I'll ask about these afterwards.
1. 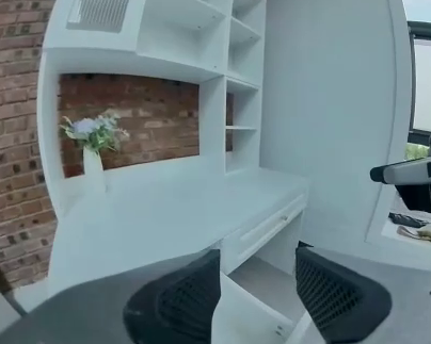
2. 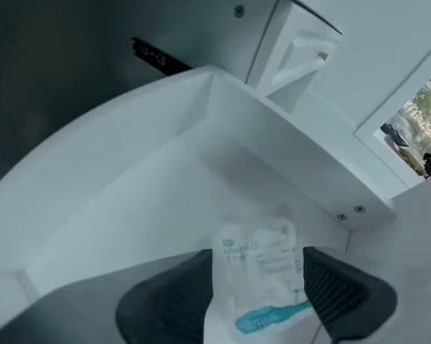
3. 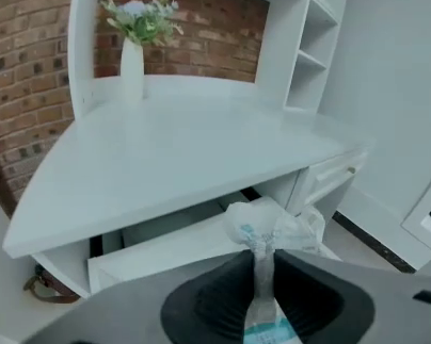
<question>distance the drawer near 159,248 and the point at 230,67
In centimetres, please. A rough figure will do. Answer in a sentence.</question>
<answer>I'd say 84 cm.</answer>
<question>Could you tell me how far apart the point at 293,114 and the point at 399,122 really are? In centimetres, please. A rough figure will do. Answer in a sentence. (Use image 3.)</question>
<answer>My estimate is 75 cm.</answer>
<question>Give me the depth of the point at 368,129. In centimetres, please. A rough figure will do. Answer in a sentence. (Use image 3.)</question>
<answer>Its depth is about 72 cm.</answer>
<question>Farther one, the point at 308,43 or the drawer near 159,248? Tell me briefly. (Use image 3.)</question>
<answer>The point at 308,43, by depth.</answer>
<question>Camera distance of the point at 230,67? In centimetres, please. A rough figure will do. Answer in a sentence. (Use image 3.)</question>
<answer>I'd say 75 cm.</answer>
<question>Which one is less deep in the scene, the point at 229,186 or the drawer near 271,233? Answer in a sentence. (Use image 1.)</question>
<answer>The drawer near 271,233 is nearer the lens.</answer>
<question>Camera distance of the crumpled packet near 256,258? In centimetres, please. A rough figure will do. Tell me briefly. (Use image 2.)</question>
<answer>Approximately 15 cm.</answer>
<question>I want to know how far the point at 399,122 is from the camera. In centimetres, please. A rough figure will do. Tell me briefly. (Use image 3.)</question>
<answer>Around 53 cm.</answer>
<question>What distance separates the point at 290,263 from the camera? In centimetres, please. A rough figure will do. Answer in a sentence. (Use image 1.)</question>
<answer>I'd say 95 cm.</answer>
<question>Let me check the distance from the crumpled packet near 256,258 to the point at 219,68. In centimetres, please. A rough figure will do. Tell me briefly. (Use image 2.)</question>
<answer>approx 23 cm</answer>
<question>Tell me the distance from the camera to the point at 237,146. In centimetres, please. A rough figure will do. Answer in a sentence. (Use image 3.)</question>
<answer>The point at 237,146 sits about 27 cm away.</answer>
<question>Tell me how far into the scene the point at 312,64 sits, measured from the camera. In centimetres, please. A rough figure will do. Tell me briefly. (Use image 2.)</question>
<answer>About 34 cm.</answer>
